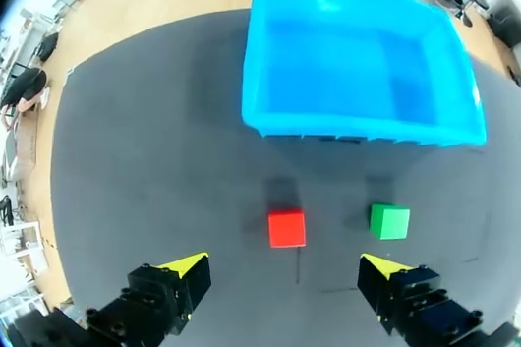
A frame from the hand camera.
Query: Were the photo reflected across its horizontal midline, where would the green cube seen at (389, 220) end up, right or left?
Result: right
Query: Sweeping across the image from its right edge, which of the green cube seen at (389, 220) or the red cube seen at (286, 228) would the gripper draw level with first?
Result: the green cube
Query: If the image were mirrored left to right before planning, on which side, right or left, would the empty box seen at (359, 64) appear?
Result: left
